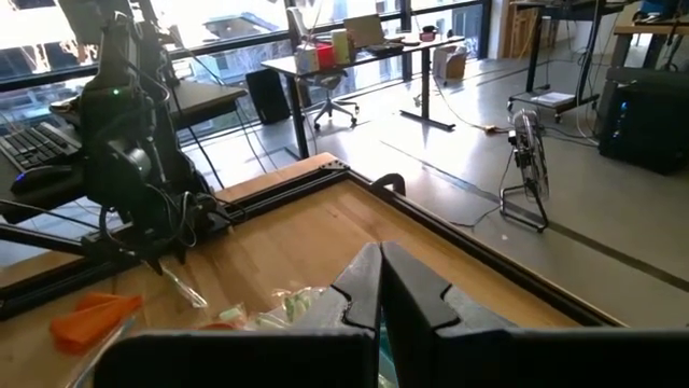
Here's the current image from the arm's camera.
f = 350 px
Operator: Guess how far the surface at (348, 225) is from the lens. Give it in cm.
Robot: approximately 71.0 centimeters
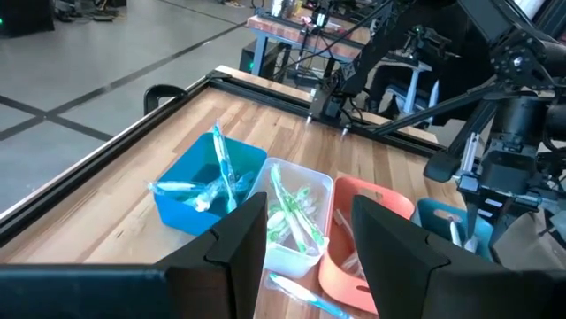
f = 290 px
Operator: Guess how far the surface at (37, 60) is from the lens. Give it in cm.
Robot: approximately 236.3 centimeters
